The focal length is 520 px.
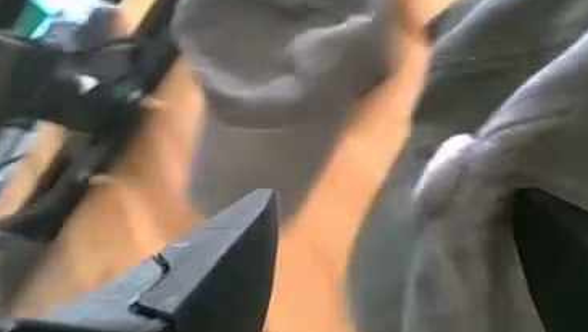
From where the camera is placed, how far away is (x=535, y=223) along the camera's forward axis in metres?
0.091

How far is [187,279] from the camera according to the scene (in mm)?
69

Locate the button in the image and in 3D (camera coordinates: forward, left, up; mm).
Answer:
(451,176), at (97, -30, -2)

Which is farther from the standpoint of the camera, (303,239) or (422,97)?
(303,239)

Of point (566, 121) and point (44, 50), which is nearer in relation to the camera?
point (566, 121)

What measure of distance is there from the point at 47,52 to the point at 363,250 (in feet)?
1.286

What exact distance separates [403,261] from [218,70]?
0.706 feet

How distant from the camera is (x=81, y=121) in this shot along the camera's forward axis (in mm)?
582

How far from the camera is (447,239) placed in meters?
0.099

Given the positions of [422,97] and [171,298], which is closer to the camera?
[171,298]

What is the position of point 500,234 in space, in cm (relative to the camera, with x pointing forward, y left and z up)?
(9.8, -4.0, -1.3)

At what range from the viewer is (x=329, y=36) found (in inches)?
14.39

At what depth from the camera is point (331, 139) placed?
1.289 ft

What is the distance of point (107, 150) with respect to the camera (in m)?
0.611

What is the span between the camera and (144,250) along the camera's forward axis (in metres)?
0.537

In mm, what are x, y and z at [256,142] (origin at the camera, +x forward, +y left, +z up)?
(404, 27, 18)

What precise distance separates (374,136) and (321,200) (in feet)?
0.208

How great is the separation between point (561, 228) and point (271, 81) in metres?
0.324
